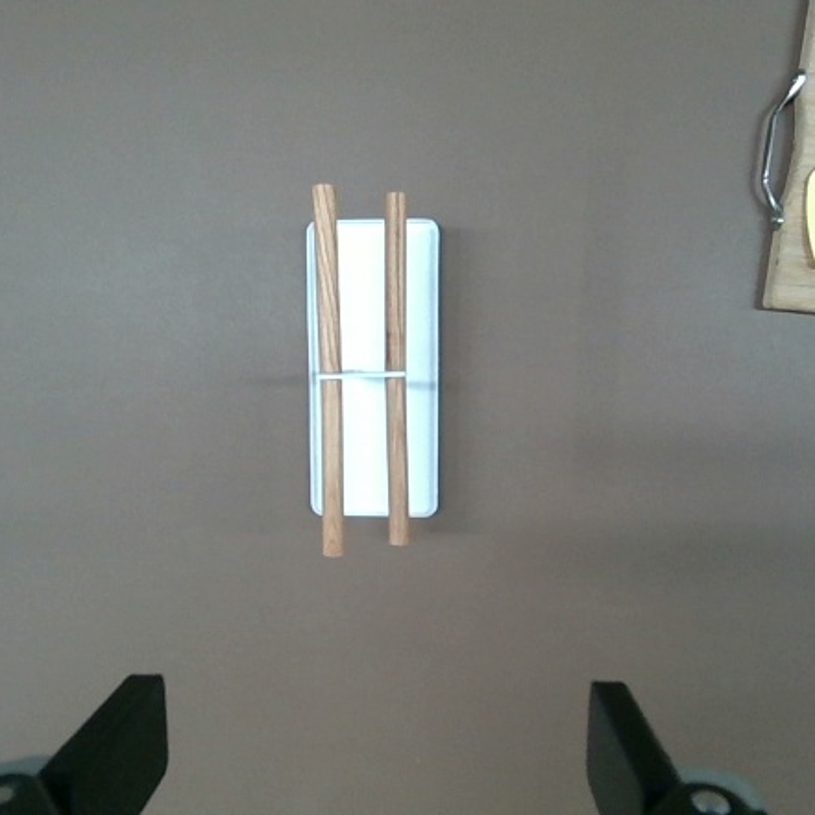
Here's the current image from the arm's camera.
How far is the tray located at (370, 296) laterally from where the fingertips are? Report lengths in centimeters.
left 3.1 cm
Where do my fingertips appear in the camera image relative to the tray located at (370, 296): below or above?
below
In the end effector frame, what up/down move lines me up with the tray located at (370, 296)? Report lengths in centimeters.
up 14.6 cm
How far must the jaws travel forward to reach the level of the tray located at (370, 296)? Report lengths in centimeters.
39.5 cm
